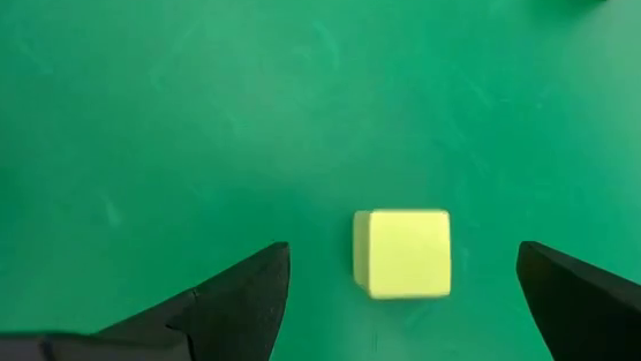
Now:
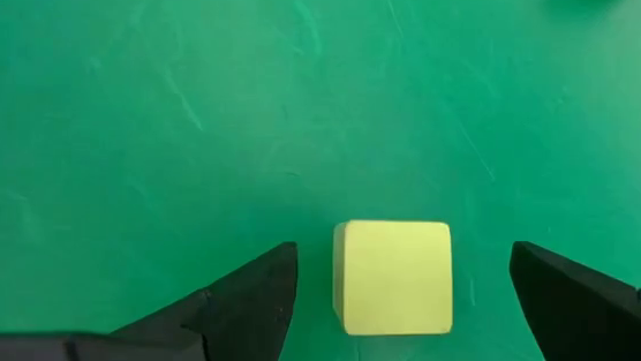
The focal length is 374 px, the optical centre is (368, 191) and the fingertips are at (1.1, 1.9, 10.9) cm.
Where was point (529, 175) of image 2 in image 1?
[517, 170]
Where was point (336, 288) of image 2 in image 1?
[352, 264]
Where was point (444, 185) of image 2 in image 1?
[443, 178]
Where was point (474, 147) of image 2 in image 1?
[469, 146]
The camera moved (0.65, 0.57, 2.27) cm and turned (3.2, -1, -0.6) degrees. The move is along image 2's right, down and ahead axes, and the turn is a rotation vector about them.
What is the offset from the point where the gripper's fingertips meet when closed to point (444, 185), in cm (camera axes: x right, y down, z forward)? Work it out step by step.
Match in image 1: (443, 178)
Lens distortion: small
Without the rotation = (443, 178) rotated by (-3.2, 1, 0.6) degrees = (450, 200)
Shift in y = 200 - 185 = 15 px
Pixels from centre = 200 - 191 = 9 px
Depth = (focal length * move down - pixels from centre * move ahead) / shift = (374 * 0.57 - 9 * 2.27) / 15 = (213.18 - 20.43) / 15 = 192.75 / 15 = 12.8 cm
Right of the camera = (x - centre x) * depth / focal length = (444 - 368) * 12.8 / 374 = 2.6 cm
Down from the camera = (y - centre y) * depth / focal length = (185 - 191) * 12.8 / 374 = -0.2 cm
From the fingertips = (right, down, depth) - fingertips = (2.6, -0.2, 12.8) - (1.1, 1.9, 10.9) = (1.5, -2.1, 1.9) cm
Between the fingers? no
